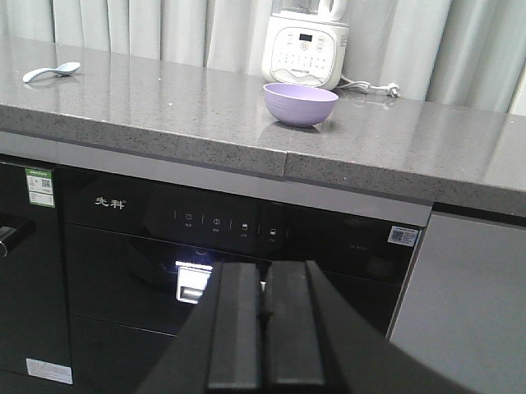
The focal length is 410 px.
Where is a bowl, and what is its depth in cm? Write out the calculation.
Location: (300, 106)
Edges: (265, 101), (331, 109)
Apparent size = √((331 - 265)² + (109 - 101)²) = 66 px
Physical size ≈ 11.5 cm
Distance from the camera = focal length · physical size / apparent size = 410 · 11.5 / 66 = 71.4 cm
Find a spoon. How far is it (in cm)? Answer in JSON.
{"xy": [66, 69], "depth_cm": 84.9}
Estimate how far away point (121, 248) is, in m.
0.719
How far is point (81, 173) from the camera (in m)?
0.673
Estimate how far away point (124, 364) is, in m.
0.824
